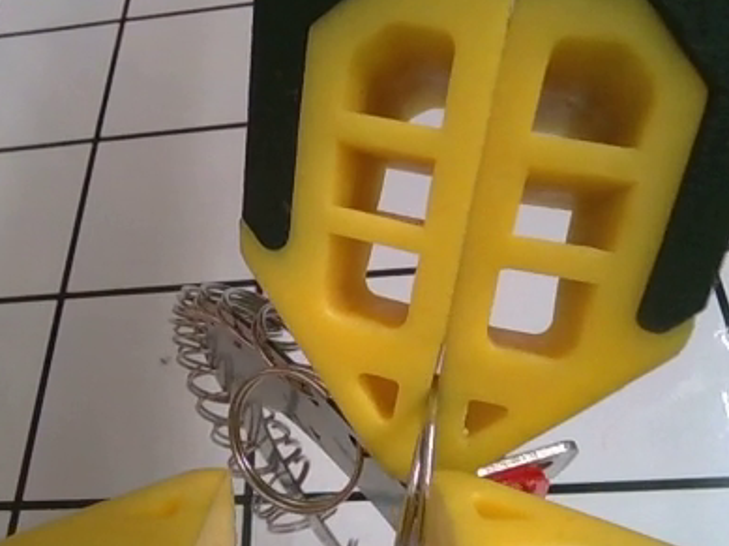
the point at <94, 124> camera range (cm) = 41.2
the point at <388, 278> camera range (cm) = 34.3
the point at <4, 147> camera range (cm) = 41.1
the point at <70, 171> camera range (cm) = 39.7
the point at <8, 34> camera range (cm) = 46.2
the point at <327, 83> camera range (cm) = 7.9
